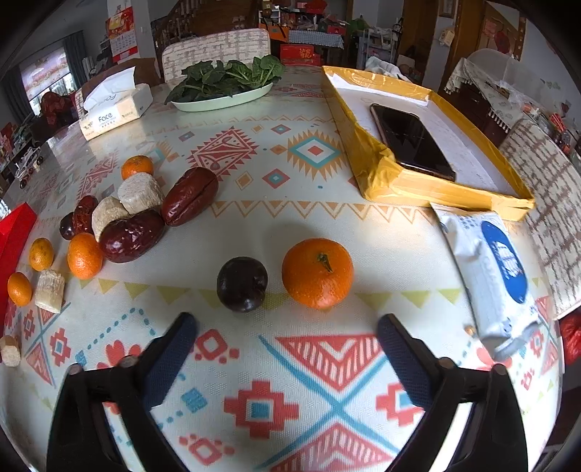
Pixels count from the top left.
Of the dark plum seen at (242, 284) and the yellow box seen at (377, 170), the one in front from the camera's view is the dark plum.
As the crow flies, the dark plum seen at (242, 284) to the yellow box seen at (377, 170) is 11.1 centimeters.
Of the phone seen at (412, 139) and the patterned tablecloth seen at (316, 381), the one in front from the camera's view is the patterned tablecloth.
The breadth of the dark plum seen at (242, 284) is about 2.5 centimeters.
